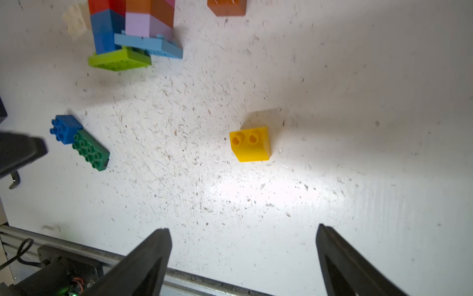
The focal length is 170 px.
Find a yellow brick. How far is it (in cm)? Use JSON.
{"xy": [250, 141], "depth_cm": 14.8}
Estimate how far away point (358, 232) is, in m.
0.16
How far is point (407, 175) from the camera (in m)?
0.14
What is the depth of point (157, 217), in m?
0.24
